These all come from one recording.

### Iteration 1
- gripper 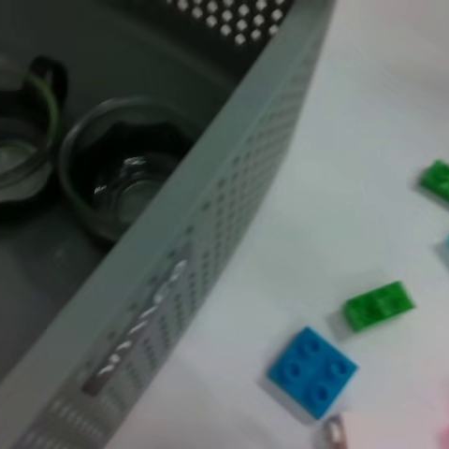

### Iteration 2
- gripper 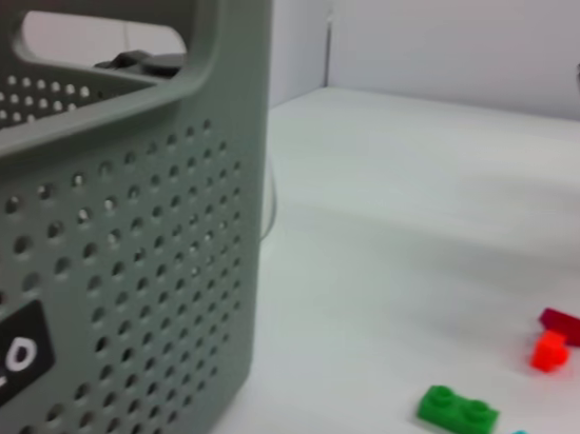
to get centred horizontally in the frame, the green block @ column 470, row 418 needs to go left.
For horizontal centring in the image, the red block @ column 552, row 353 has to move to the left.
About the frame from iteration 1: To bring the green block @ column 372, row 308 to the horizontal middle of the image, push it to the left.
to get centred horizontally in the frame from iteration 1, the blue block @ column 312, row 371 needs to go left.
